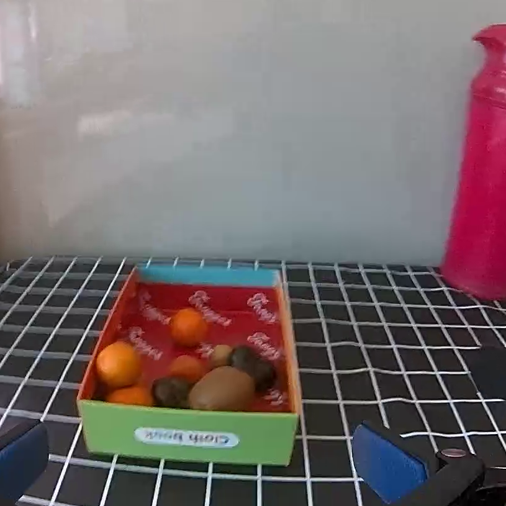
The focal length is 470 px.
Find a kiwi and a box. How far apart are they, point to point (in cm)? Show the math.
Kiwi: at (220, 388), depth: about 36.9 cm
Box: at (190, 435), depth: about 33.8 cm
Difference in the image plane: about 3.9 cm
Depth difference = 36.9 - 33.8 = 3.1 cm
Distance = sqrt(difference in the image plane^2 + depth difference^2) = sqrt(3.9^2 + 3.1^2) = 5.0 cm
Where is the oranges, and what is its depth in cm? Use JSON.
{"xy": [118, 363], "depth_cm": 37.1}
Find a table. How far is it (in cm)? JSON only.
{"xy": [388, 368], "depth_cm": 45.7}
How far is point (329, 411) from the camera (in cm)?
40.7
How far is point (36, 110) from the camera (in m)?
0.621
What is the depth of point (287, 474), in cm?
34.7
